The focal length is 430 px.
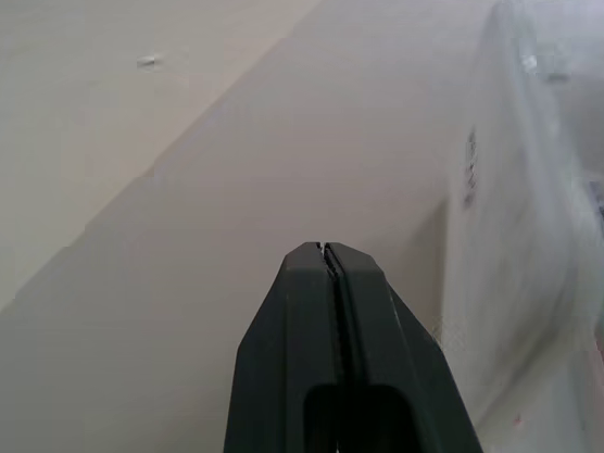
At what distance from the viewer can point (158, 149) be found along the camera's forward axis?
24.1 cm

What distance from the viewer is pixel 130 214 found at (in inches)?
7.86

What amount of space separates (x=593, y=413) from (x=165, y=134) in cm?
24.2

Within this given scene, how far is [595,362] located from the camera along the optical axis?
16.2 cm

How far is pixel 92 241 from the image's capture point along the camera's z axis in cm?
18.6

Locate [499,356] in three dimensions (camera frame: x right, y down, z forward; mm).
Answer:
(40, 26, 87)

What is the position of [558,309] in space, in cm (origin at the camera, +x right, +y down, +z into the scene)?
(4.3, 1.4, 7.3)

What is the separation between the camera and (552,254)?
75mm

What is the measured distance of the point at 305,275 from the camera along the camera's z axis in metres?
0.075

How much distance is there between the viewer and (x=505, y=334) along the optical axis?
0.085m

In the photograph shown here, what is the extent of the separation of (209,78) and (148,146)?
91mm

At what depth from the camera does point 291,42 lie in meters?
0.361

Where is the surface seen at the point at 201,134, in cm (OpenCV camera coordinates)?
(-6.0, -5.5, 25.6)

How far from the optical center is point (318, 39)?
370 mm

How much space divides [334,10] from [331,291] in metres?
0.419

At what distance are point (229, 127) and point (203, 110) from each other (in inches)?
1.06
